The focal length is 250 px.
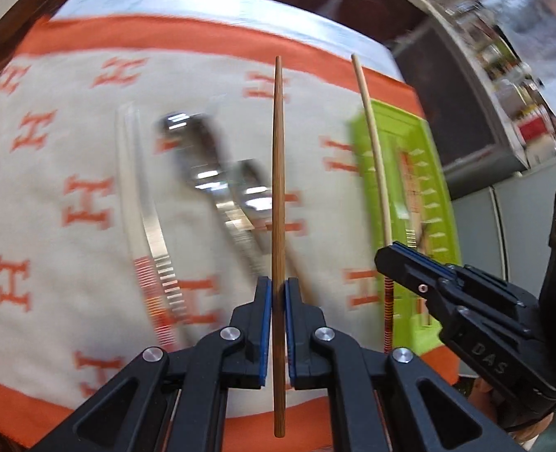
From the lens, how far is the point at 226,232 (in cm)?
20.5

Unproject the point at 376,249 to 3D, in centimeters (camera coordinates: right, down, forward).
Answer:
(10.8, 2.6, 26.3)

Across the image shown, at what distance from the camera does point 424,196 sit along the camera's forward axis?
30.3 cm

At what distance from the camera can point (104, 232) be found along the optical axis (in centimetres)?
16.6

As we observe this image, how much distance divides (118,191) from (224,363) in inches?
6.77

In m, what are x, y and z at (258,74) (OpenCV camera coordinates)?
(-0.022, -0.174, 0.256)

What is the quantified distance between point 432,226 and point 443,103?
1.927ft

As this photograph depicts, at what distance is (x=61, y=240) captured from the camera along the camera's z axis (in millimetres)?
149

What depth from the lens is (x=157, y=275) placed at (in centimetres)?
17.7

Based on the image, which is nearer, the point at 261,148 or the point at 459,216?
the point at 261,148

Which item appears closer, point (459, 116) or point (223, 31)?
point (223, 31)

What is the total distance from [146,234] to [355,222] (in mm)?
201

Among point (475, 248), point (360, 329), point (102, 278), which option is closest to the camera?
point (102, 278)

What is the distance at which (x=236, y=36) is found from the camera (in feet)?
0.847

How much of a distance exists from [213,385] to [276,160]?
0.357ft

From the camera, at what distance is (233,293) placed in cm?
19.6

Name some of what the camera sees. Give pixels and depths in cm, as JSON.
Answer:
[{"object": "brown wooden chopstick", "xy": [278, 187], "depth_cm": 12.9}]

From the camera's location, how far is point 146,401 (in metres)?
0.045
